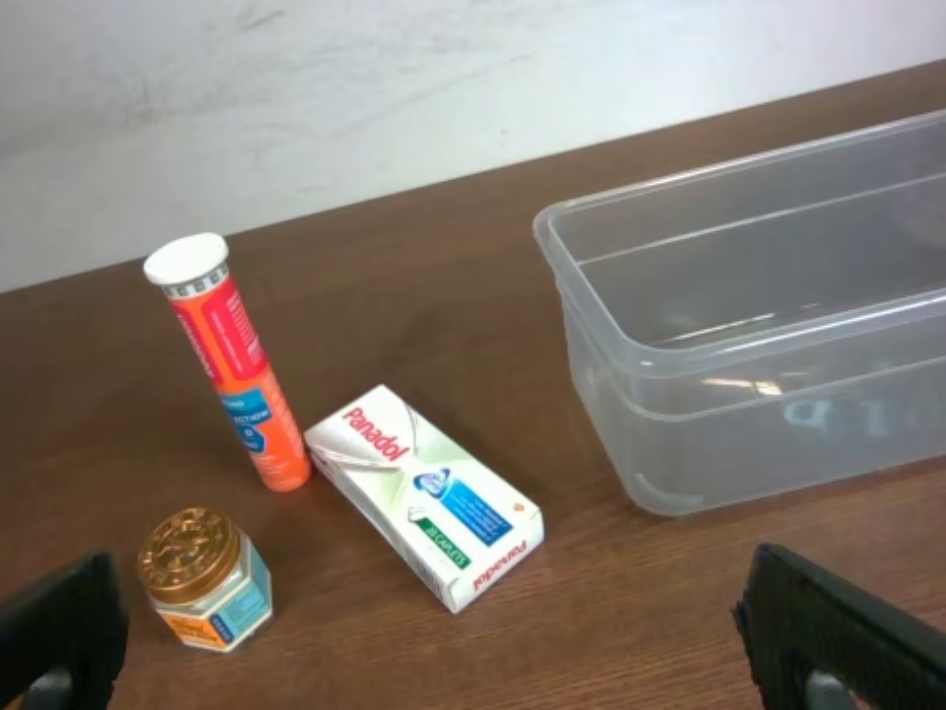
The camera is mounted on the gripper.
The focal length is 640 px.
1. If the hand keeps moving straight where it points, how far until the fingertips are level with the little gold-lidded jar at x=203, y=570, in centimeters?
11.1 centimeters
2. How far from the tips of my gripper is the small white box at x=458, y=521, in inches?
6.9 inches
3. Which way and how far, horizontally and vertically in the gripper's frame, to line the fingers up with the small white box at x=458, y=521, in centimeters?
right: 0.8 centimeters; down: 10.7 centimeters
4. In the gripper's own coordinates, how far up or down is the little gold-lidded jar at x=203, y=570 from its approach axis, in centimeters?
down: 10.8 centimeters
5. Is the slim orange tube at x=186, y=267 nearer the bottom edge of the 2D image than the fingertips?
no
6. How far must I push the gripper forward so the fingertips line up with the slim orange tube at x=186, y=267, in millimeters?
174 millimeters
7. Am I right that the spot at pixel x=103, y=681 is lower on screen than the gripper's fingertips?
yes
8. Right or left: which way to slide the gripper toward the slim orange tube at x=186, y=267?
left
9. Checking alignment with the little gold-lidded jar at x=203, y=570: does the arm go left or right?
left
